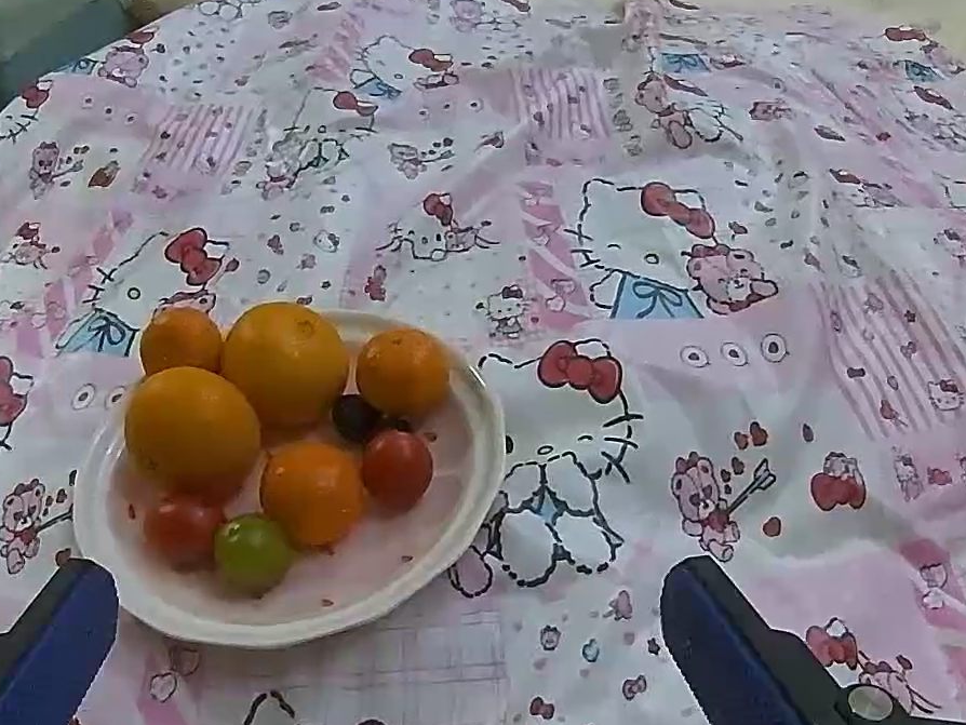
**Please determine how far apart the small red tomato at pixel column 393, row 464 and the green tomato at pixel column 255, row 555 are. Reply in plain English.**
Around 2.7 inches.

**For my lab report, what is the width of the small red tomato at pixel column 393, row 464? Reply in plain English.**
1.2 inches

